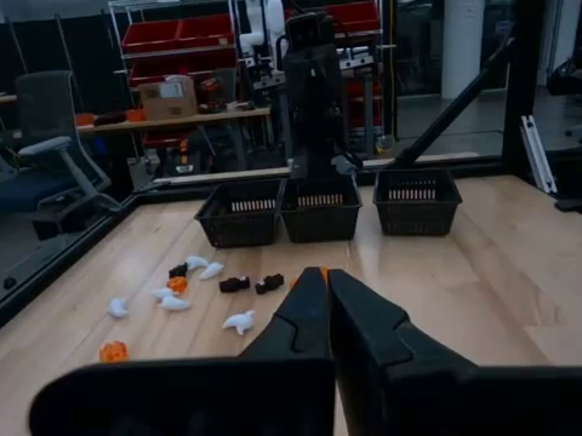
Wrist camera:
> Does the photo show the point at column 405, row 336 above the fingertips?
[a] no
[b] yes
a
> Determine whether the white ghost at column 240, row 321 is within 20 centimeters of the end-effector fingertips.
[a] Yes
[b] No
b
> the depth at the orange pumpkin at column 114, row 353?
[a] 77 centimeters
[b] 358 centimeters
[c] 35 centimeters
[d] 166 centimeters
c
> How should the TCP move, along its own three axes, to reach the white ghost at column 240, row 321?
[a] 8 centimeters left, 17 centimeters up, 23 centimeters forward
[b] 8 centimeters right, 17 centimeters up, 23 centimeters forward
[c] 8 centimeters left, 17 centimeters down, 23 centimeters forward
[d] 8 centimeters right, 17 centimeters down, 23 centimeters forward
c
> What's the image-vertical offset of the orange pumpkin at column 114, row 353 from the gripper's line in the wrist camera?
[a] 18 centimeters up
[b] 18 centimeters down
b
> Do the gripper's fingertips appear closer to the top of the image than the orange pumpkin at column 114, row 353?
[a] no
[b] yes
b
